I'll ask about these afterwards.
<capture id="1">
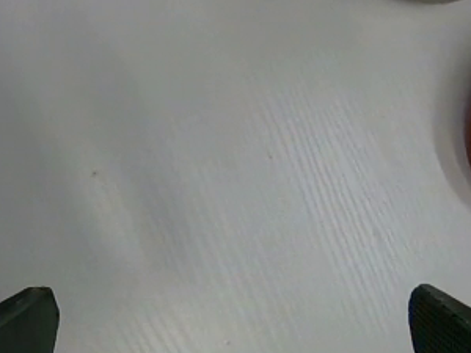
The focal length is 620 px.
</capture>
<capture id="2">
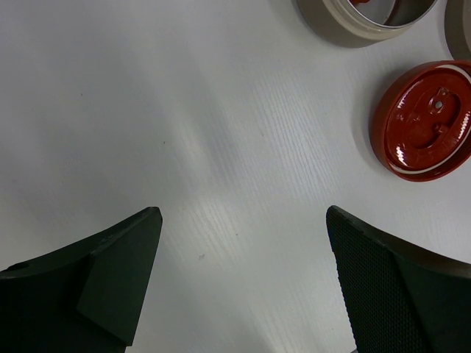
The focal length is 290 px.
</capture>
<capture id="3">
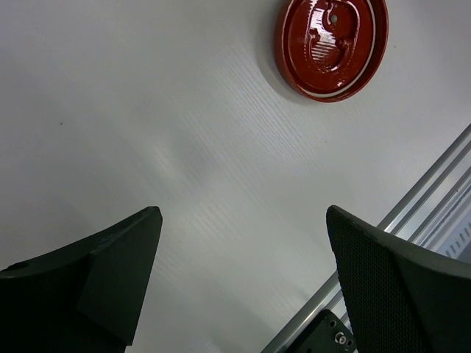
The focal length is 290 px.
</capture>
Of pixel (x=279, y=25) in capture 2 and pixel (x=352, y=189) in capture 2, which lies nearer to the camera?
That's pixel (x=279, y=25) in capture 2.
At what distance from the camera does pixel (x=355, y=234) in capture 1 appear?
320 millimetres from the camera.
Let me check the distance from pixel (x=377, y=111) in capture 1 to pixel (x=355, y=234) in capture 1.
About 66 millimetres, straight-line.
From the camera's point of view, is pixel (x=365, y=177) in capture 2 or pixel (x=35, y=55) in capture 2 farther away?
It would be pixel (x=365, y=177) in capture 2.
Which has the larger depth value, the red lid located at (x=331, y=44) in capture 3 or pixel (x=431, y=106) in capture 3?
Probably pixel (x=431, y=106) in capture 3.
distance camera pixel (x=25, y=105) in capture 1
It's roughly 275 millimetres from the lens.
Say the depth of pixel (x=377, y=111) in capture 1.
Around 325 millimetres.
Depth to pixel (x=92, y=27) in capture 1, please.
I'd estimate 285 millimetres.
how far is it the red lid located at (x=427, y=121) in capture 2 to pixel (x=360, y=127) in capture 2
Best guess: 68 millimetres.
